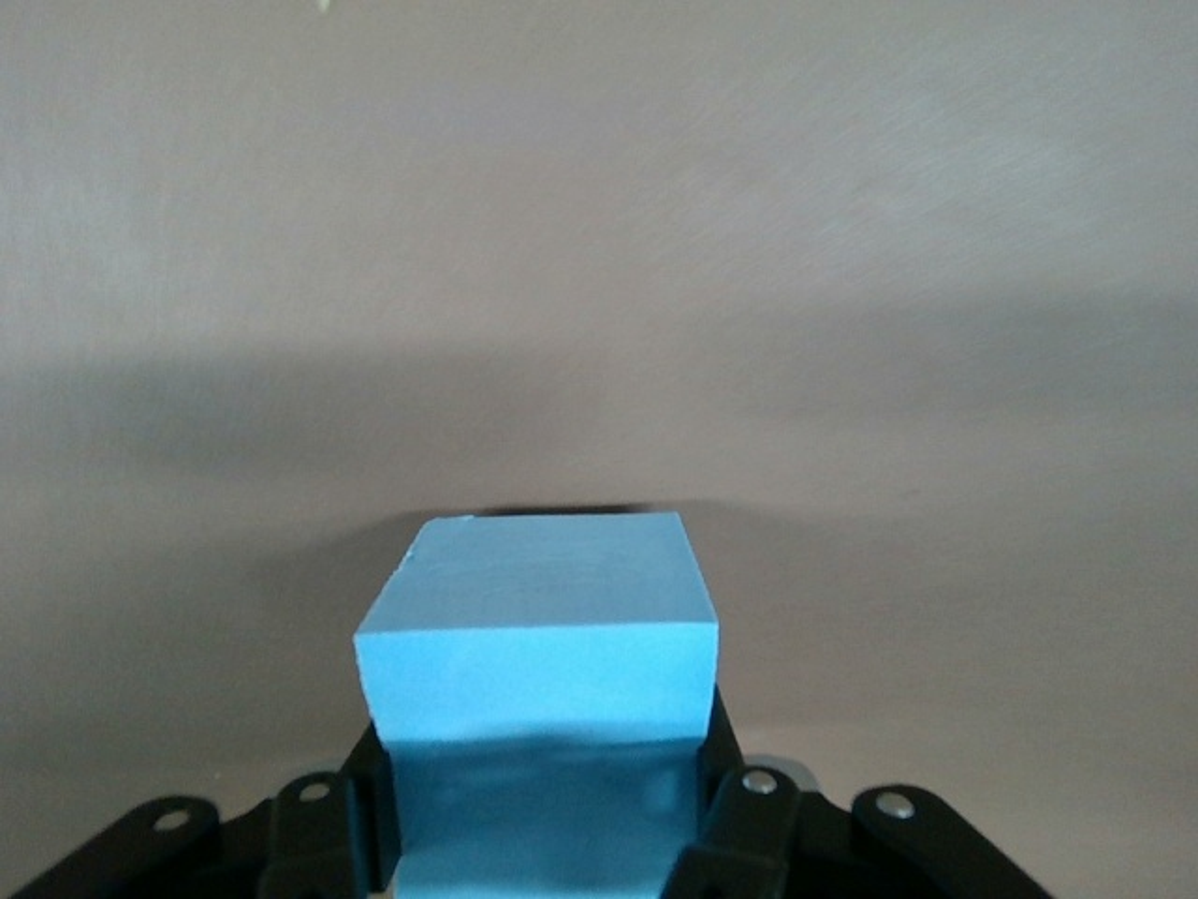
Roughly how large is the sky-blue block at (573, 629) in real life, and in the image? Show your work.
Actual span ~ 6.2 cm
Endpoints: (358, 631), (715, 628)
Apparent span = sqrt((715 - 358)**2 + (631 - 628)**2) = 357 px
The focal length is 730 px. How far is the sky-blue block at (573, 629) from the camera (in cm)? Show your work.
Distance = focal length * actual span / apparent span = 730 * 6.2 / 357 = 12.7 cm
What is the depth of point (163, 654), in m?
0.198
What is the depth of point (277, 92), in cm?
16.8
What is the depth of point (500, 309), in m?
0.181
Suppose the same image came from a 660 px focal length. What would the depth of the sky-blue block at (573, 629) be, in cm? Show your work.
Distance = focal length * actual span / apparent span = 660 * 6.2 / 357 = 11.5 cm
